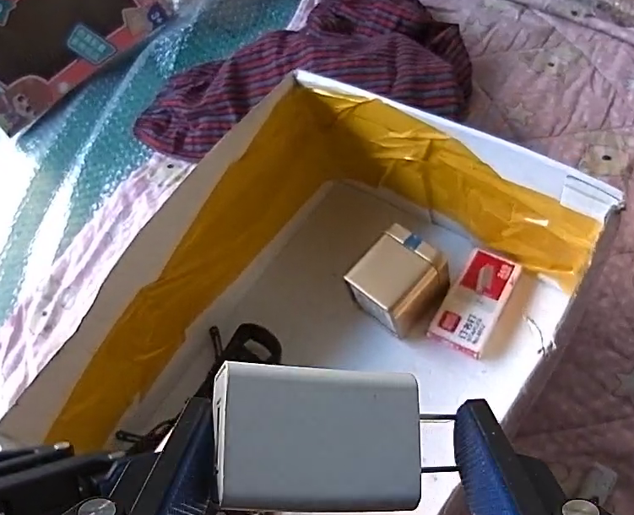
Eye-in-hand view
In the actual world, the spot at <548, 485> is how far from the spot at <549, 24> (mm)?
525
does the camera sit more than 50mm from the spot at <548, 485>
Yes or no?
yes
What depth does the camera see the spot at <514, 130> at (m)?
0.412
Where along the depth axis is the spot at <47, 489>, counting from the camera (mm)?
153
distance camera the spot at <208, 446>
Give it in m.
0.101
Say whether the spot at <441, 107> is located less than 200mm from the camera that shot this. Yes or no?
no
